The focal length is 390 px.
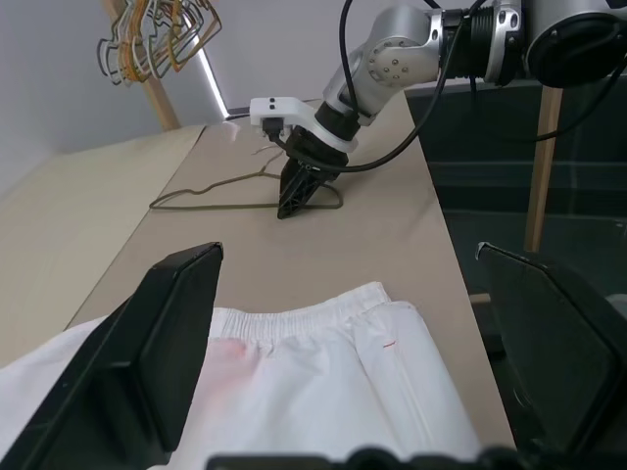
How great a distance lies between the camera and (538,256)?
8.4 cm

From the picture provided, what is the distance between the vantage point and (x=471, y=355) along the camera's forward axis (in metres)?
0.246

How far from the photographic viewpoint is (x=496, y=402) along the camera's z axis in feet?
0.717

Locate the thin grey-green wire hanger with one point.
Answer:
(211, 192)

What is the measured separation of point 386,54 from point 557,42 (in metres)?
0.128

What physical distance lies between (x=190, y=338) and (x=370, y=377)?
18.8 centimetres

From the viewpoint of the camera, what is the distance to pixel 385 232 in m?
0.366

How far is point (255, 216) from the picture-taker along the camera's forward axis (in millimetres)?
442

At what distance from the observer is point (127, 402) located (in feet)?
0.205

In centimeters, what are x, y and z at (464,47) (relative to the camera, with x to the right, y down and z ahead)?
(12.6, -15.8, 31.9)

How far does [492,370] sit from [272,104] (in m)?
0.304

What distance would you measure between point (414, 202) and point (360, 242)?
0.254 feet

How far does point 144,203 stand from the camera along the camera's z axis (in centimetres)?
54.4

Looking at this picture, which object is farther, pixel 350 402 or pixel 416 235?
pixel 416 235

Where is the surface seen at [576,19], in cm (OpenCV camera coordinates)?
(18.5, -15.3, 26.8)

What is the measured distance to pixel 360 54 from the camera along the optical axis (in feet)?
1.181

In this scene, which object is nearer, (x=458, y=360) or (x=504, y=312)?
(x=504, y=312)

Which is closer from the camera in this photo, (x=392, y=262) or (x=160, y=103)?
(x=392, y=262)
